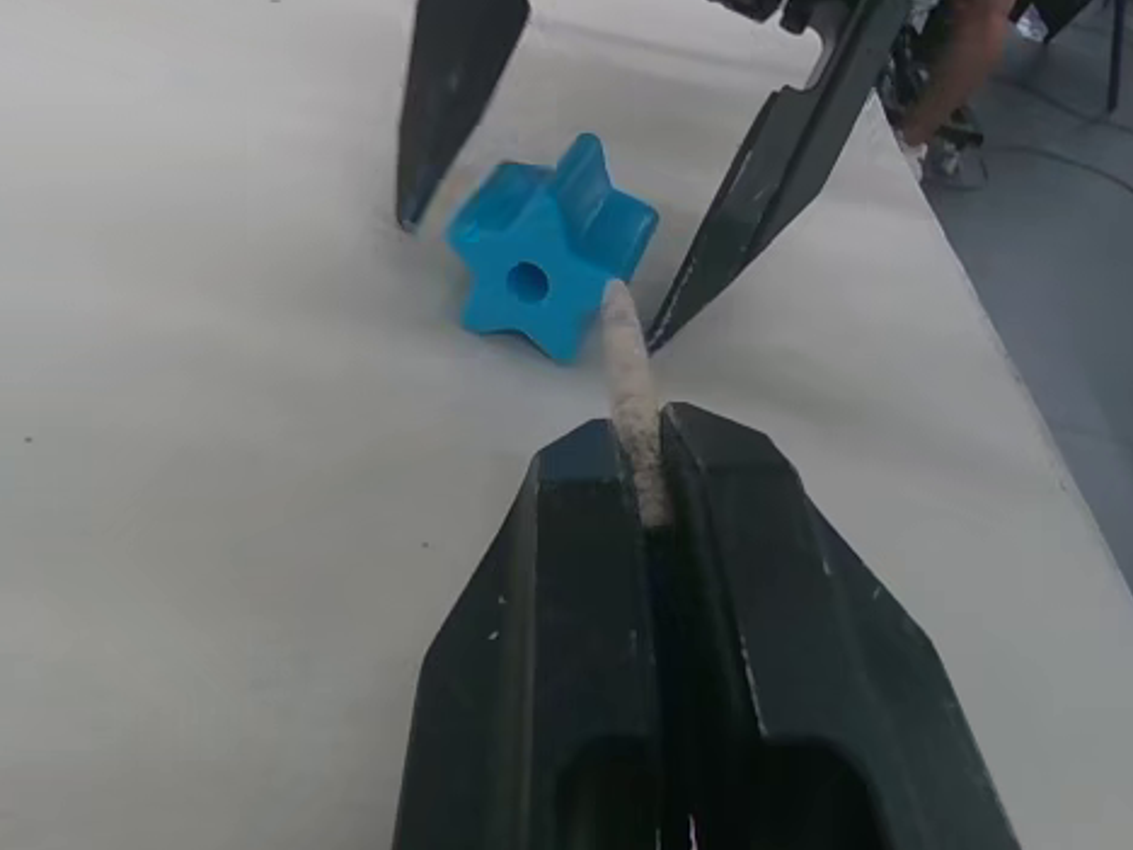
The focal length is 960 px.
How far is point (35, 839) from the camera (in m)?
0.092
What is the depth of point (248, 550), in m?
0.122
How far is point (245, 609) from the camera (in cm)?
11.5
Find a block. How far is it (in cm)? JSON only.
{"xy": [543, 243], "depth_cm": 15.4}
